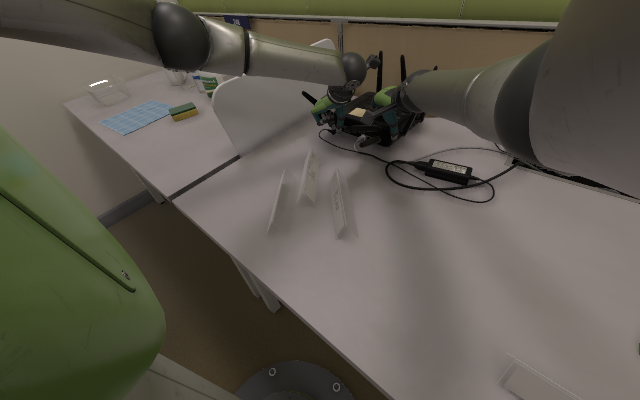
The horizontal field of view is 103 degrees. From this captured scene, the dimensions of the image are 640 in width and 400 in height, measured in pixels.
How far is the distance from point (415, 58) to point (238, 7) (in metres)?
0.93

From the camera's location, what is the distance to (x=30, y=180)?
79 mm

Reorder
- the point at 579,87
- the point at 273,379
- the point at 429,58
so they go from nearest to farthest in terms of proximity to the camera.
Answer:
1. the point at 579,87
2. the point at 429,58
3. the point at 273,379

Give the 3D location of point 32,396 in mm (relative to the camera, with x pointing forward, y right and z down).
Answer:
(51, -57, 39)

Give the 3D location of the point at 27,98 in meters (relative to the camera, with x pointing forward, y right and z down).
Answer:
(1.217, -1.395, -0.484)

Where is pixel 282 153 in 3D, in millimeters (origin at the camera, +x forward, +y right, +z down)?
(750, -110, -137)

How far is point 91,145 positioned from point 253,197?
4.788 ft

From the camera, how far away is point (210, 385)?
31.3 cm

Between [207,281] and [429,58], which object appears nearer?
[429,58]

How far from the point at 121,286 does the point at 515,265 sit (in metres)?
0.53

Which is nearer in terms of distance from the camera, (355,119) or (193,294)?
(355,119)

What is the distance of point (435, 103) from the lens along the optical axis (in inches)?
13.78

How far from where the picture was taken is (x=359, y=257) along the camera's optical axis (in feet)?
1.55

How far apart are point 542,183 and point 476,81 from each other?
462mm

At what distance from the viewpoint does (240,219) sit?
1.882 feet

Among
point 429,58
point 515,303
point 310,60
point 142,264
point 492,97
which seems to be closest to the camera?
point 492,97

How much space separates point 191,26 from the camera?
0.37m

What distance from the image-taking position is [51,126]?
51.76 inches

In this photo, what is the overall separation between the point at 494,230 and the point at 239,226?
513mm

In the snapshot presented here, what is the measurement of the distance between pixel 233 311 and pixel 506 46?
1370 millimetres

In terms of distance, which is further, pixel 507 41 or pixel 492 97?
pixel 507 41

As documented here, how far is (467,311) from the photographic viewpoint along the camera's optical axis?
38.6cm

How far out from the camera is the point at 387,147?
2.354 ft
